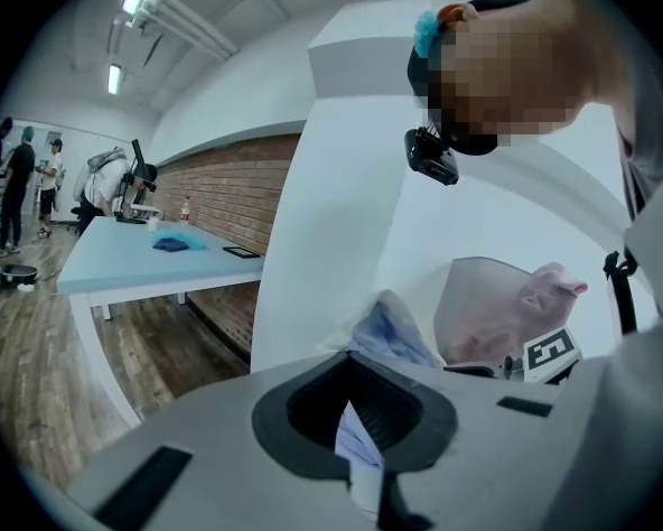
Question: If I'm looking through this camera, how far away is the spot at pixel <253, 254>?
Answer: 77.1 cm

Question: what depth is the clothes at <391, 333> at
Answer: 19.7 cm

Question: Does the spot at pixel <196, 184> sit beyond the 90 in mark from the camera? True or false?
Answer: false

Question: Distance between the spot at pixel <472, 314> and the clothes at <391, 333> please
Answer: 18.4 cm

